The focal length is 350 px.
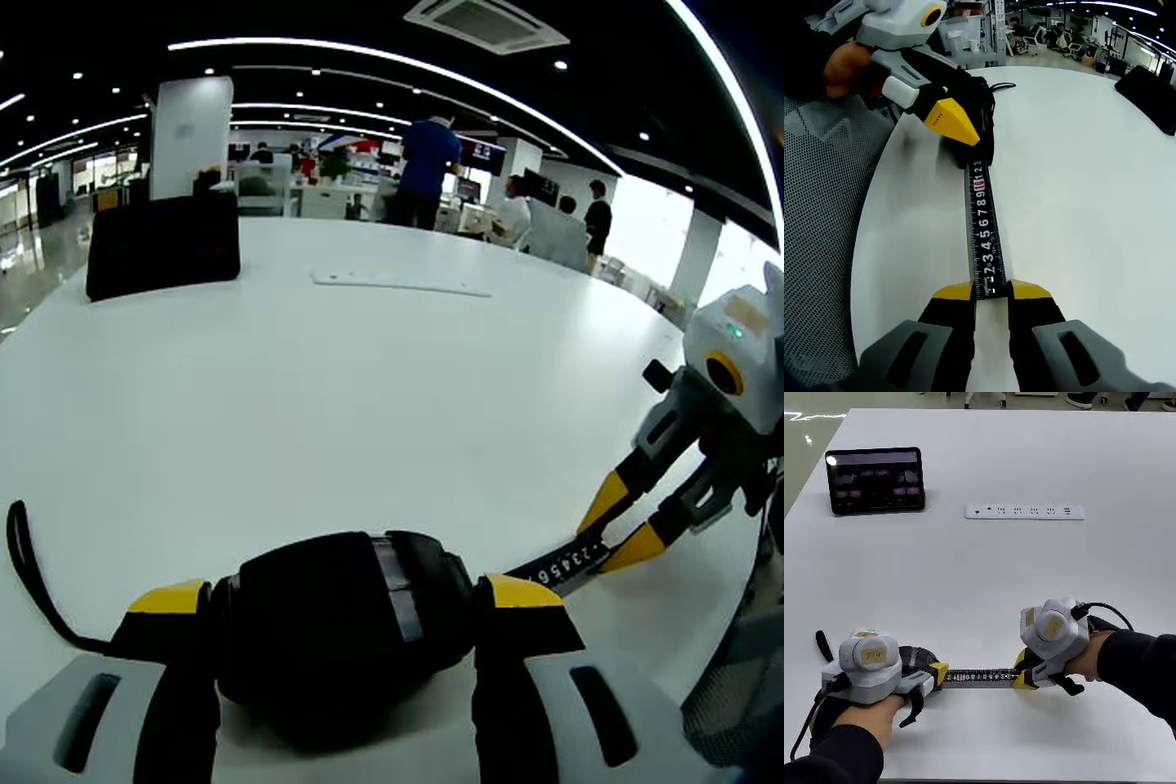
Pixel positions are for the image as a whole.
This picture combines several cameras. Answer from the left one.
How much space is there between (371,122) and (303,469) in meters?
6.848

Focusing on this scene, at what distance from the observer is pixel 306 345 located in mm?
308

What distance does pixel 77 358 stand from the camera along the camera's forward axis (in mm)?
227

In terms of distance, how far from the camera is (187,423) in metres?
0.203

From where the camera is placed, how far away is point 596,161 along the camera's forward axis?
4.173 m

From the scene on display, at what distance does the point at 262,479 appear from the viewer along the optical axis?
0.603ft

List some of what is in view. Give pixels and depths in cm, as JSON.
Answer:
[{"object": "blade", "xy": [560, 567], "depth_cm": 16.8}, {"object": "black tape measure case", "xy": [347, 629], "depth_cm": 6.2}]

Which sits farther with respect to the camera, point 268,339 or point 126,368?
point 268,339

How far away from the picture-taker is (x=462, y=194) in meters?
3.411

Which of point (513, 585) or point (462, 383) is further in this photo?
point (462, 383)

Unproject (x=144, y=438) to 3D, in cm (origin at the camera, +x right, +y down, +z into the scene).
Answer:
(-16.0, 2.8, 18.3)

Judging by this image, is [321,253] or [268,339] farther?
[321,253]

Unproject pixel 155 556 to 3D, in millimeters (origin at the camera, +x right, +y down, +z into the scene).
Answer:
(-115, 80, 128)

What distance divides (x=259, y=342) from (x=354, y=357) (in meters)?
0.090

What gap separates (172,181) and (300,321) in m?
5.025

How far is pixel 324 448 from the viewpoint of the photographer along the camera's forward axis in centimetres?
21.4

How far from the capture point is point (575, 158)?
4.521 metres

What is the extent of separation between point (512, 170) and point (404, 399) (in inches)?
249.90
